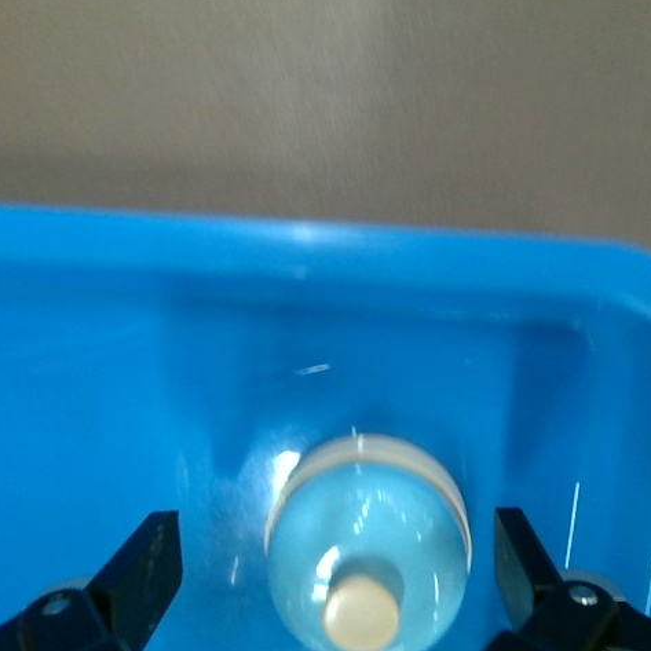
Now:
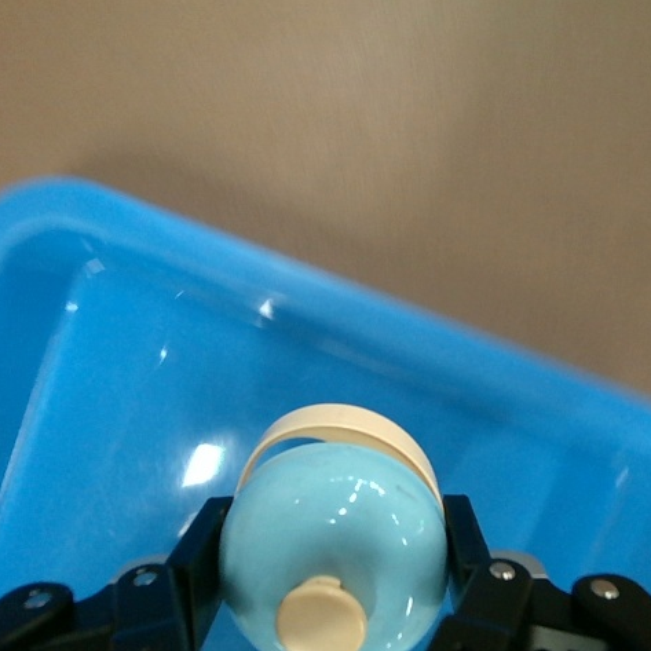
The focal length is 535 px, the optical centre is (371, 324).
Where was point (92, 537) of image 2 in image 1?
[41, 573]
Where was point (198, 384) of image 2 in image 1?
[83, 380]
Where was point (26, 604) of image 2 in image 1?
on the gripper
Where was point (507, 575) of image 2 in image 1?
on the gripper
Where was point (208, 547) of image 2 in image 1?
on the gripper
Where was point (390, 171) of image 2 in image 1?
[202, 68]
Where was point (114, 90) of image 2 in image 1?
out of view
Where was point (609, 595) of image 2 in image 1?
on the gripper
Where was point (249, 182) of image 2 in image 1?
[56, 139]
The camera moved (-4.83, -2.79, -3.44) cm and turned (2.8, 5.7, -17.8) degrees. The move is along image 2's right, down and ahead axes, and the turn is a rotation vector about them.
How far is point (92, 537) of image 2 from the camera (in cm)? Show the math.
Match in image 1: (41, 573)
Lens distortion: small
Corrected for the turn = (41, 573) rotated by (-2.8, -5.7, 17.8) degrees = (-118, 492)
Parallax in x = -118 - 92 = -210 px
Pixels from centre = -118 - 371 = -489 px
Depth = (focal length * move right - pixels from centre * move ahead) / parallax = (535 * (-4.83) - (-489) * (-3.44)) / (-210) = (-2584.05 - 1682.16) / (-210) = -4266.21 / (-210) = 20.3 cm
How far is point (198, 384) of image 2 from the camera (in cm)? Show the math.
Match in image 1: (83, 380)
Lens distortion: small
Corrected for the turn = (83, 380) rotated by (-2.8, -5.7, 17.8) degrees = (2, 305)
Parallax in x = 2 - 198 = -196 px
Pixels from centre = 2 - 371 = -369 px
Depth = (focal length * move right - pixels from centre * move ahead) / parallax = (535 * (-4.83) - (-369) * (-3.44)) / (-196) = (-2584.05 - 1269.36) / (-196) = -3853.41 / (-196) = 19.7 cm
